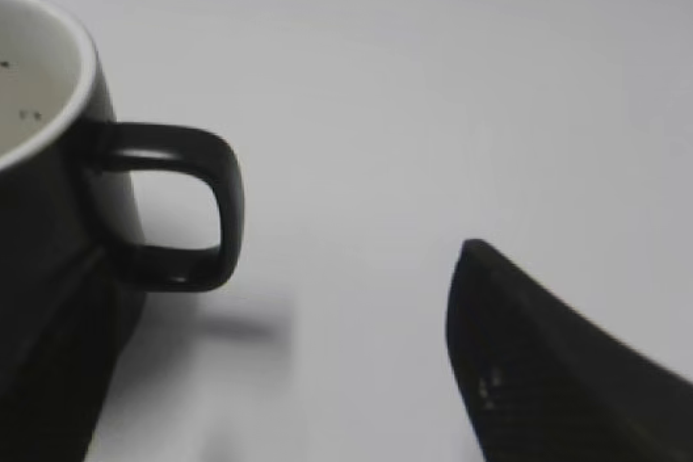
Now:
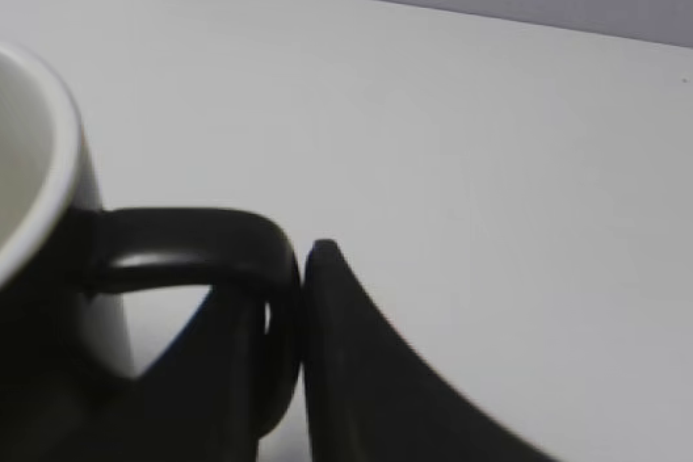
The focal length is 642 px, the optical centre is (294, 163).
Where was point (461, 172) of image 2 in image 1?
[364, 54]
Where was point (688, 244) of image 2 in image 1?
[525, 89]
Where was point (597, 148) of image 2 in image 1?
[467, 30]
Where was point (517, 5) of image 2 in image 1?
out of view
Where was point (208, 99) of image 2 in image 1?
[170, 17]
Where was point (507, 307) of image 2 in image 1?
[393, 136]
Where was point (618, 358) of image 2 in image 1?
[466, 159]
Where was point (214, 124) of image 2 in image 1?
[178, 34]
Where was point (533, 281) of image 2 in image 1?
[412, 119]
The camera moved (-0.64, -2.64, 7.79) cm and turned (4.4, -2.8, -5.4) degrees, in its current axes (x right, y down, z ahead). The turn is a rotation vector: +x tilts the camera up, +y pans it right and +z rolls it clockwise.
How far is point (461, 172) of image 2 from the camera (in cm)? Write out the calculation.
Same point in image 1: (364, 54)
Lens distortion: small
With the camera's turn undone = (364, 54) rotated by (-4.4, 2.8, 5.4) degrees = (403, 112)
Shift in y = 112 - 172 = -60 px
Pixels from centre = 112 - 163 = -51 px
Depth = (focal length * move down - pixels from centre * move ahead) / shift = (642 * (-2.64) - (-51) * 7.79) / (-60) = (-1694.88 - (-397.29)) / (-60) = -1297.59 / (-60) = 21.6 cm
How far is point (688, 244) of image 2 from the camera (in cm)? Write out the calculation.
Same point in image 1: (525, 89)
Lens distortion: small
With the camera's turn undone = (525, 89) rotated by (-4.4, 2.8, 5.4) degrees = (564, 161)
Shift in x = 564 - 688 = -124 px
Pixels from centre = 564 - 294 = 270 px
Depth = (focal length * move right - pixels from centre * move ahead) / shift = (642 * (-0.64) - 270 * 7.79) / (-124) = (-410.88 - 2103.3) / (-124) = -2514.18 / (-124) = 20.3 cm
